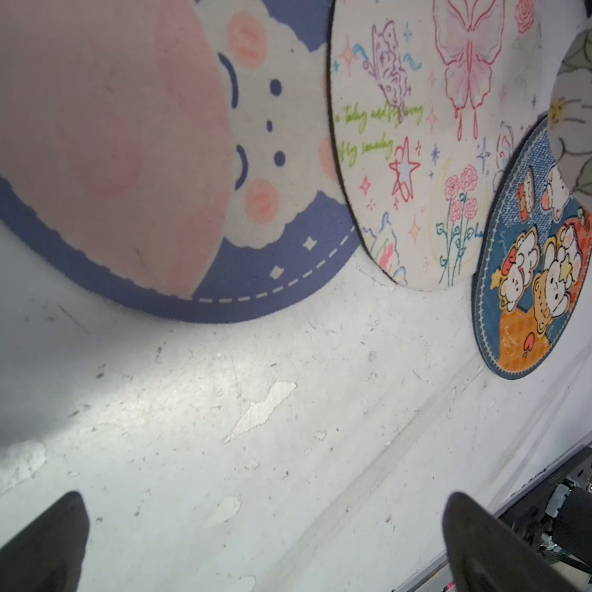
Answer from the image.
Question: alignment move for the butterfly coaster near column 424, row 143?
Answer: Go 7.5 cm to the right and 7.8 cm up.

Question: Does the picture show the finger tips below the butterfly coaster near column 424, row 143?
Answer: Yes.

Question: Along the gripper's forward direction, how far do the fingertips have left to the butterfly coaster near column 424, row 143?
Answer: Looks like 12.9 cm.

